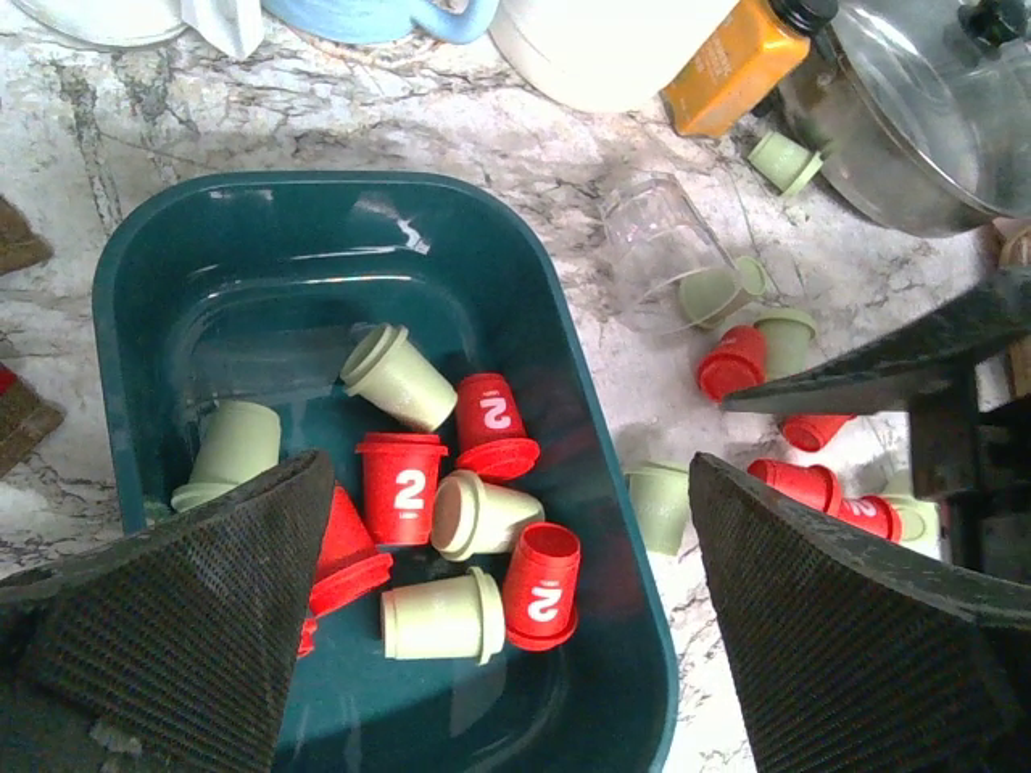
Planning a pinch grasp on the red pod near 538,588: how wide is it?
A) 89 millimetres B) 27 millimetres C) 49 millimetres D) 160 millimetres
B
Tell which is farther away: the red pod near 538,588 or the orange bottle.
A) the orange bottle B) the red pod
A
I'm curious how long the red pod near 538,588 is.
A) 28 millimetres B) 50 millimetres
B
